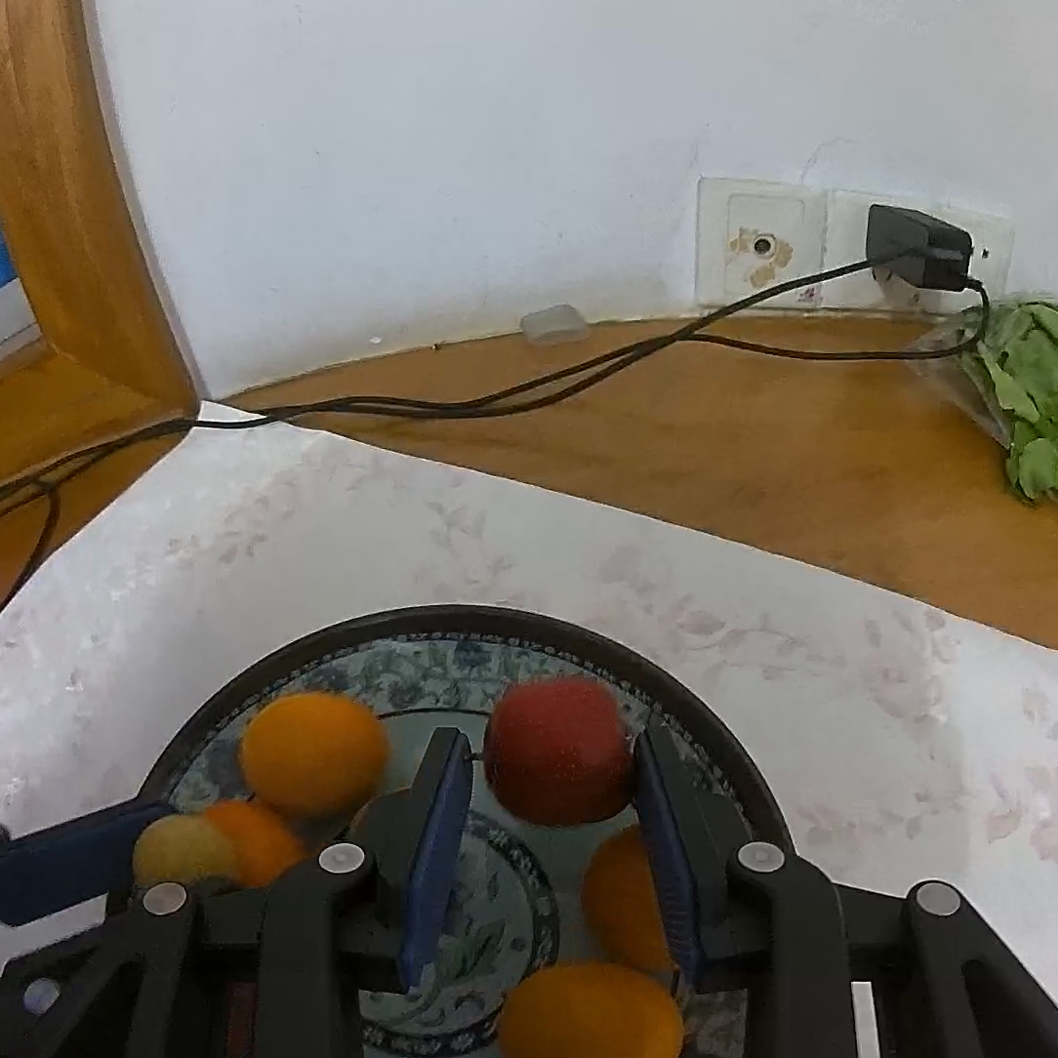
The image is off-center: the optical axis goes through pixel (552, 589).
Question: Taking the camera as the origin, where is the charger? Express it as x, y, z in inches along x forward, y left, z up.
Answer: 9.9, -8.0, 7.5

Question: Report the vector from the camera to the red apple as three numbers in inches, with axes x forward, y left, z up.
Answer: 4.3, 0.0, -1.2

